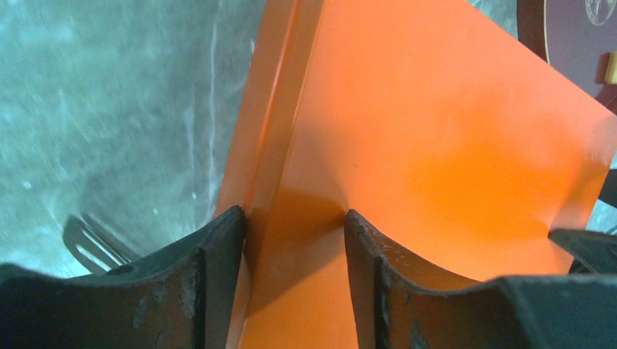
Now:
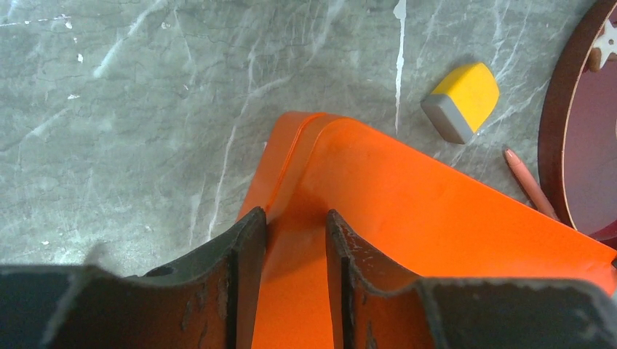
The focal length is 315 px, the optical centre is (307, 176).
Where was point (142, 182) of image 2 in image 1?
[124, 99]
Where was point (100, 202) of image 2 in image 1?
[79, 129]
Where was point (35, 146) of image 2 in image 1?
out of view
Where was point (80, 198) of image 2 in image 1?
[55, 126]
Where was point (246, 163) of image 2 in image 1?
[235, 67]
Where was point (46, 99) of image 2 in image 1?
out of view
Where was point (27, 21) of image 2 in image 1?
out of view
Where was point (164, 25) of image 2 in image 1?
out of view
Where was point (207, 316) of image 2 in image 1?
on the gripper
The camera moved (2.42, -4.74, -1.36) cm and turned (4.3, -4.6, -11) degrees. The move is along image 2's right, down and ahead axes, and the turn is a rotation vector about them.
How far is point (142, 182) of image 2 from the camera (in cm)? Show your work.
Same point in image 1: (124, 99)
Lens distortion: small
Without the rotation = (124, 99) rotated by (-4.3, 4.6, 11) degrees = (174, 97)
Parallax in y = 97 - 182 = -85 px
Pixels from centre = 97 - 176 = -79 px
Depth = (focal length * move down - pixels from centre * move ahead) / parallax = (315 * (-4.74) - (-79) * (-1.36)) / (-85) = (-1493.1 - 107.44) / (-85) = -1600.54 / (-85) = 18.8 cm
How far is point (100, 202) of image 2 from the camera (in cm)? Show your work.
Same point in image 1: (79, 129)
Lens distortion: small
Without the rotation = (79, 129) rotated by (-4.3, 4.6, 11) degrees = (128, 117)
Parallax in y = 117 - 202 = -85 px
Pixels from centre = 117 - 176 = -59 px
Depth = (focal length * move down - pixels from centre * move ahead) / parallax = (315 * (-4.74) - (-59) * (-1.36)) / (-85) = (-1493.1 - 80.24) / (-85) = -1573.34 / (-85) = 18.5 cm
